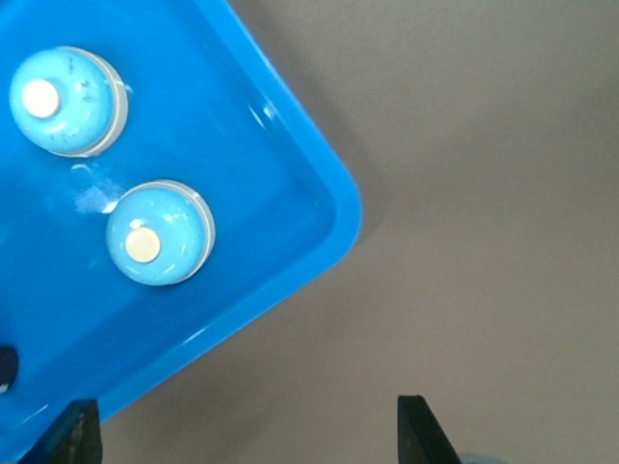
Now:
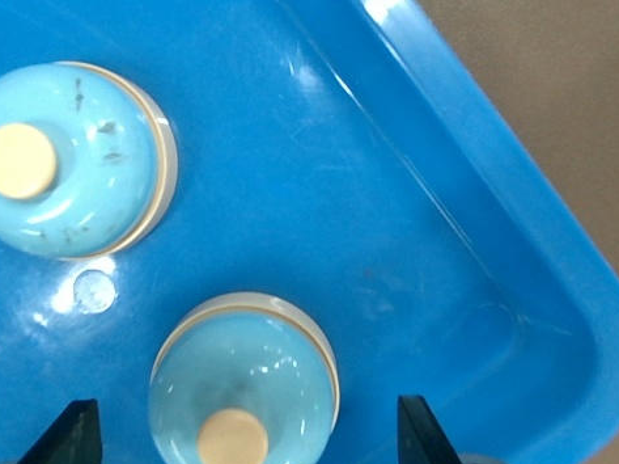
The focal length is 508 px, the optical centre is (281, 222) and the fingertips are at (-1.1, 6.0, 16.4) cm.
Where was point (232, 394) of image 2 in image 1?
[145, 221]
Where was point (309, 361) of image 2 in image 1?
[187, 210]
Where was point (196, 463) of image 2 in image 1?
[124, 253]
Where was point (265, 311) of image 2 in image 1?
[169, 187]
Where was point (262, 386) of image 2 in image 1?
[160, 218]
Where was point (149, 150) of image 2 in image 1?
[109, 97]
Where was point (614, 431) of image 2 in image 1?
[349, 249]
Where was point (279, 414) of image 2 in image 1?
[167, 232]
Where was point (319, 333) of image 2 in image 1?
[201, 202]
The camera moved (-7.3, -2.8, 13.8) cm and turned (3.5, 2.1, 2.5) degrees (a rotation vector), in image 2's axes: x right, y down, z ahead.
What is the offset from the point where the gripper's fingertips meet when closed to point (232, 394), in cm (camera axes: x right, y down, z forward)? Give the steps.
Match in image 1: (145, 221)
Lens distortion: small
With the camera's turn undone = (145, 221) rotated by (-3.5, -2.1, -2.5) degrees = (125, 259)
Shift in y = 259 − 394 = -135 px
Pixels from centre = 259 − 222 = 37 px
Depth = (focal length × move down − pixels from centre × move ahead) / shift = (508 × (-2.8) − 37 × 13.8) / (-135) = (-1422.4 − 510.6) / (-135) = -1933 / (-135) = 14.3 cm
Right of the camera = (x − centre x) × depth / focal length = (232 − 281) × 14.3 / 508 = -1.4 cm
Down from the camera = (y − centre y) × depth / focal length = (394 − 222) × 14.3 / 508 = 4.8 cm
From the fingertips = (right, down, depth) − fingertips = (-1.4, 4.8, 14.3) − (-1.1, 6.0, 16.4) = (-0.3, -1.2, -2.1) cm
Between the fingers? maybe
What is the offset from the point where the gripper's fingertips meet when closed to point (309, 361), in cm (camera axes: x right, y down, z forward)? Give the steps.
Match in image 1: (187, 210)
Lens distortion: small
With the camera's turn undone = (187, 210) rotated by (-3.5, -2.1, -2.5) degrees = (168, 246)
Shift in x = 168 − 309 = -141 px
Pixels from centre = 168 − 281 = -113 px
Depth = (focal length × move right − pixels from centre × move ahead) / shift = (508 × (-7.3) − (-113) × 13.8) / (-141) = (-3708.4 − (-1559.4)) / (-141) = -2149 / (-141) = 15.2 cm
Right of the camera = (x − centre x) × depth / focal length = (309 − 281) × 15.2 / 508 = 0.8 cm
Down from the camera = (y − centre y) × depth / focal length = (361 − 222) × 15.2 / 508 = 4.2 cm
From the fingertips = (right, down, depth) − fingertips = (0.8, 4.2, 15.2) − (-1.1, 6.0, 16.4) = (1.9, -1.8, -1.2) cm
Between the fingers? no
